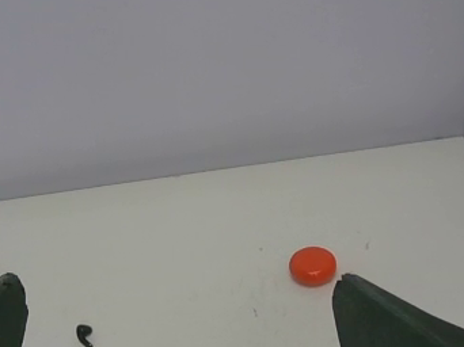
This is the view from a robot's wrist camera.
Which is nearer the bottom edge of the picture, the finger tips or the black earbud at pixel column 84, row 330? The black earbud at pixel column 84, row 330 is nearer the bottom of the picture than the finger tips.
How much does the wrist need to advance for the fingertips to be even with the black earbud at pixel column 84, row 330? The approach depth from the fingertips to the black earbud at pixel column 84, row 330 is about 18.9 centimeters.
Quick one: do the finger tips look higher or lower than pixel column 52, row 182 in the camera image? In the camera image, the finger tips appear lower than pixel column 52, row 182.
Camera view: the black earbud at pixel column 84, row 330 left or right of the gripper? To center on the black earbud at pixel column 84, row 330, the arm must translate left.
